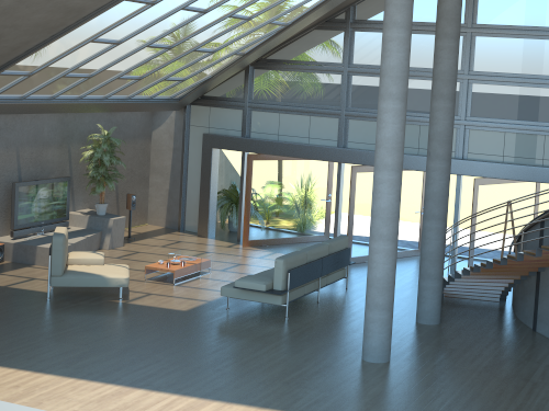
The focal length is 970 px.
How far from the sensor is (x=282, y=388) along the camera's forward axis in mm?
11723

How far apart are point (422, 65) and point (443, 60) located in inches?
171

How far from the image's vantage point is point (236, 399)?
11.3 metres

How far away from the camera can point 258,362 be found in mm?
12724

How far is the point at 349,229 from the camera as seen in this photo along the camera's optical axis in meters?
19.2

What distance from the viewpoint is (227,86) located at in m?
21.3

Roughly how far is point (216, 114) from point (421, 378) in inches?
418

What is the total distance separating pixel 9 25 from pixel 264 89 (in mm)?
7913

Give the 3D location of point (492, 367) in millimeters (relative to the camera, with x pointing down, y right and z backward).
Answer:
(2155, 2887, -12848)

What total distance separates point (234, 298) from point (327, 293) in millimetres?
1701

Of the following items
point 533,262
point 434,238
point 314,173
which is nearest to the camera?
point 533,262

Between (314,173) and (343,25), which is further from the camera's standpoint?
(314,173)

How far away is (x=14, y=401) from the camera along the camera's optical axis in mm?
10989

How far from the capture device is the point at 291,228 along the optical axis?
70.0 feet

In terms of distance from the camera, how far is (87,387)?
11531mm

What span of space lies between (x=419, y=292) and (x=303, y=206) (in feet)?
22.3

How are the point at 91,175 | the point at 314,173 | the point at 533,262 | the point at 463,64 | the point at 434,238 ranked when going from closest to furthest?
the point at 533,262 < the point at 434,238 < the point at 463,64 < the point at 91,175 < the point at 314,173

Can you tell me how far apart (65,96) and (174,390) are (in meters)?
7.98

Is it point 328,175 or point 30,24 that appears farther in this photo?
point 328,175

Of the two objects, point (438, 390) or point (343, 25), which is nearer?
point (438, 390)

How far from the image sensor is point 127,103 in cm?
1967

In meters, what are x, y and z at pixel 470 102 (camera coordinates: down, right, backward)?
(-1.97, 3.74, -18.31)

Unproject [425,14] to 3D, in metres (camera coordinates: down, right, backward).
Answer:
(-3.70, 2.92, -18.55)
